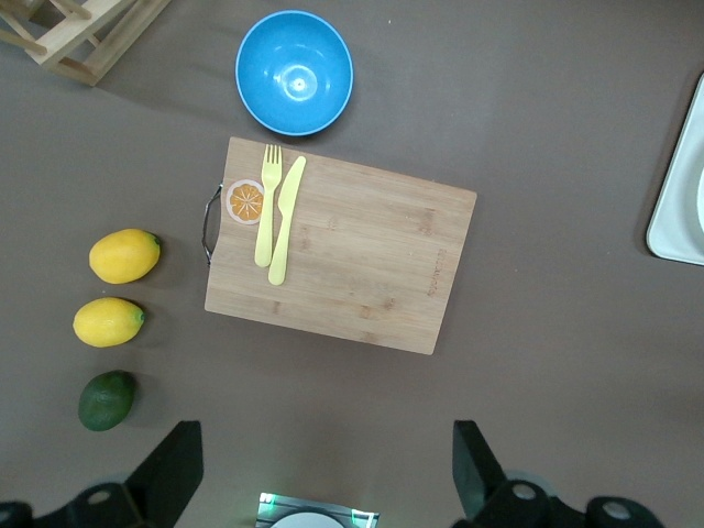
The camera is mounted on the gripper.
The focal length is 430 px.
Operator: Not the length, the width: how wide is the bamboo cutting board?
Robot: Roughly 9.3 inches.
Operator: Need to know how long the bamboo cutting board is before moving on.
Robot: Roughly 13.7 inches.
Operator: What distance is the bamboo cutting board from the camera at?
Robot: Roughly 22.7 inches.
